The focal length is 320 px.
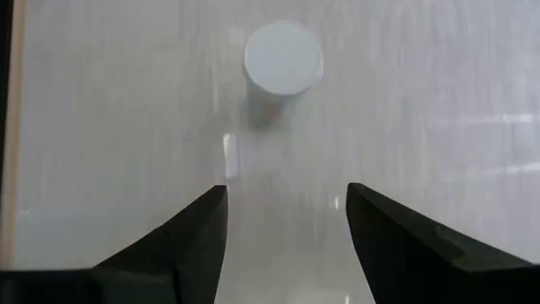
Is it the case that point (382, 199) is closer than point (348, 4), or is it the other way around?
point (382, 199)

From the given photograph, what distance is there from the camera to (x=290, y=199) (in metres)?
0.161

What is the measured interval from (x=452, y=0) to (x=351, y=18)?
5.8 centimetres

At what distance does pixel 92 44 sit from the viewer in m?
0.169

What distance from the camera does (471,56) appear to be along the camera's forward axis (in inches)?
6.83

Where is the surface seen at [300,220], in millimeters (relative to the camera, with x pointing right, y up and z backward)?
(15, -34, -160)

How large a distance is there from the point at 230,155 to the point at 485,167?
0.131m

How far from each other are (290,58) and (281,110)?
0.060m

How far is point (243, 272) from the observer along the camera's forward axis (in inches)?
6.16

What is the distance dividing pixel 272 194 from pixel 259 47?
79 mm

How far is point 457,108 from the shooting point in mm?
169

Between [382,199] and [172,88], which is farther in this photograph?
[172,88]

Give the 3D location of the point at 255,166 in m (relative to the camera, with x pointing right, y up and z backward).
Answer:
(-0.007, -0.007, -0.163)

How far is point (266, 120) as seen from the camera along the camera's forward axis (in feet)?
0.545

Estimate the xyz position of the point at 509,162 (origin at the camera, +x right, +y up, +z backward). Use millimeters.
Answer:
(123, -6, -166)

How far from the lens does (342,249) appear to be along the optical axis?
159 mm

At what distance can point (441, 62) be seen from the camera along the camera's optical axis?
173mm

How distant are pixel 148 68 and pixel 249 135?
2.56 inches

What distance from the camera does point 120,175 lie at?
161 mm
